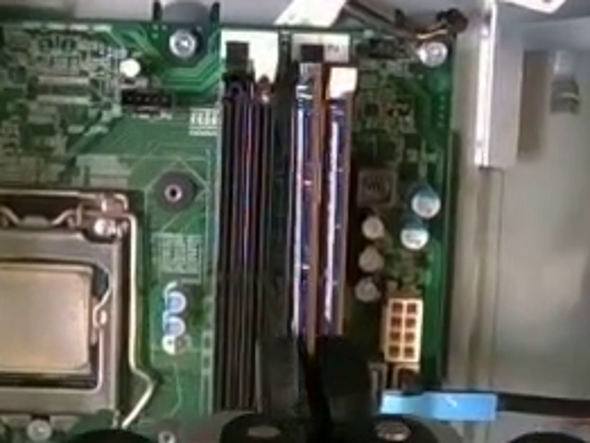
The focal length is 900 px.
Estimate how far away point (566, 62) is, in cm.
25.6
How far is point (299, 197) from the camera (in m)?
0.248
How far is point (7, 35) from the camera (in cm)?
25.9
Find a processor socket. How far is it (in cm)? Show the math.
Pixel: (50, 265)
Endpoints: (46, 190), (46, 414)
Size in pixels = 414 - 190 = 224 px
Real size ≈ 6.7 cm
Distance = focal length · real size / size in pixels = 900 · 6.7 / 224 = 26.9 cm
